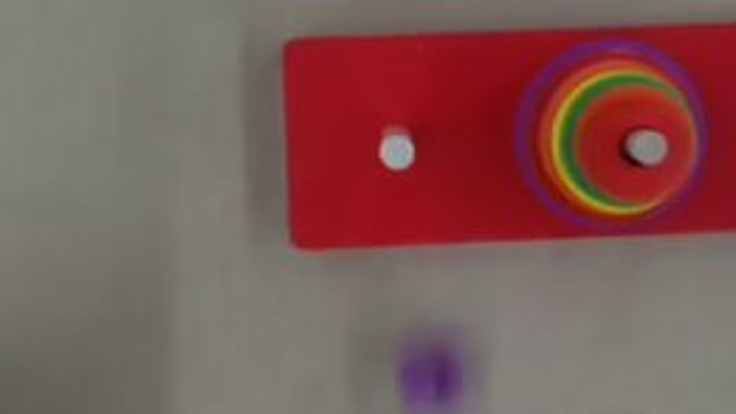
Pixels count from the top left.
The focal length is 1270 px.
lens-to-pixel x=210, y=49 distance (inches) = 14.1
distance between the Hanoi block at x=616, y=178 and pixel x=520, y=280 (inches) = 2.6
